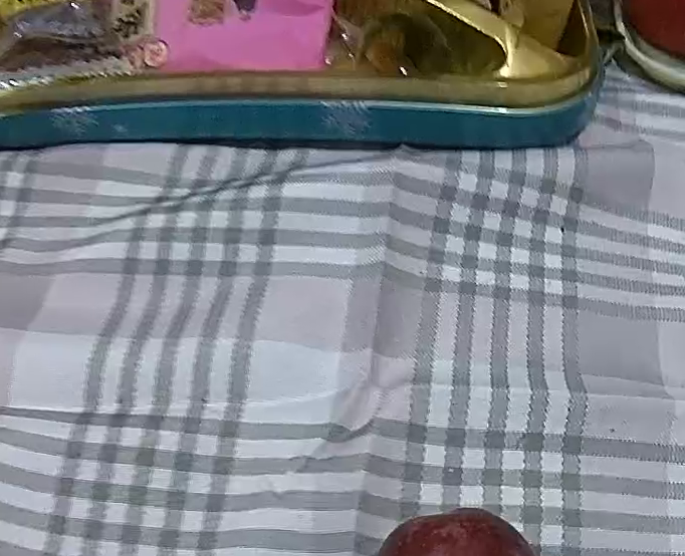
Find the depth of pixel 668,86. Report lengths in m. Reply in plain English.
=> Seen from the camera, pixel 668,86 lies at a depth of 0.288 m.
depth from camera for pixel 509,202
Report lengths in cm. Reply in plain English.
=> From the viewpoint of this photo, pixel 509,202 is 24.2 cm away.
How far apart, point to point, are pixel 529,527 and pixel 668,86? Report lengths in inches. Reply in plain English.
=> Pixel 529,527 and pixel 668,86 are 8.0 in apart.
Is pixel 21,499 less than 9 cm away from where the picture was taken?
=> no
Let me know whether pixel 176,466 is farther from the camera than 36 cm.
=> no
